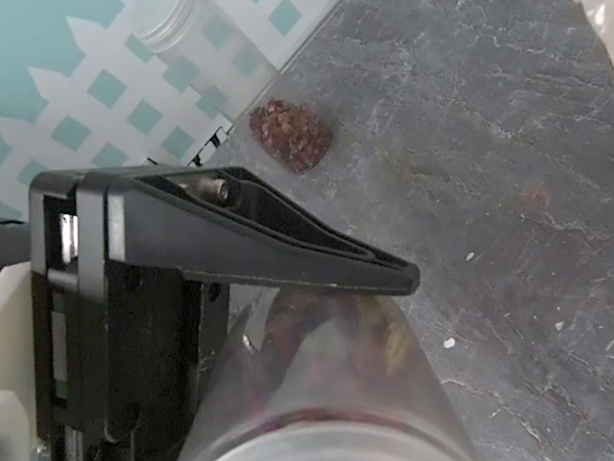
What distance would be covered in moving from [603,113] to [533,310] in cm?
13.3

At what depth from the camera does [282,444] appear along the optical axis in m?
0.086

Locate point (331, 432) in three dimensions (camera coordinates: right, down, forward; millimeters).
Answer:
(4, 28, 87)

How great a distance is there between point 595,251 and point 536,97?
12.3 centimetres

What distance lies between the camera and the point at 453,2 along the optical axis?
0.525 metres

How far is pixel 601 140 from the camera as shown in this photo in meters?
0.391

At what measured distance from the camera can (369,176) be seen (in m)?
0.502

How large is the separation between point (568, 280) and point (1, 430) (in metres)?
0.335

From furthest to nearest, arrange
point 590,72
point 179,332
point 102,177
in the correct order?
1. point 590,72
2. point 179,332
3. point 102,177

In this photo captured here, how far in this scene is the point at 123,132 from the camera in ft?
2.257

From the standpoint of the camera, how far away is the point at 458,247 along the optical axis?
1.385ft

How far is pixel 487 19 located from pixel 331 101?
0.486 feet

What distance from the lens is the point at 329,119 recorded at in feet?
1.834

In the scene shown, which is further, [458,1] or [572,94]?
[458,1]

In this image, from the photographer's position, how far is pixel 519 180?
415 millimetres

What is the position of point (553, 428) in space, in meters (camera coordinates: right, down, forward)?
(0.145, 0.108, 0.332)

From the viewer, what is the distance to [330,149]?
0.543 metres

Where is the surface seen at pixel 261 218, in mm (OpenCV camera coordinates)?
(-14, -3, 195)

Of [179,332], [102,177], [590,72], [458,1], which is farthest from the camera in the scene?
[458,1]

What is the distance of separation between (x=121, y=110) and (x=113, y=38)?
0.232ft

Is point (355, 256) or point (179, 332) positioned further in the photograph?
point (179, 332)

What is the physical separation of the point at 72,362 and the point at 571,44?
15.77 inches

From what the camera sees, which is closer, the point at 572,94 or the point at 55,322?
the point at 55,322
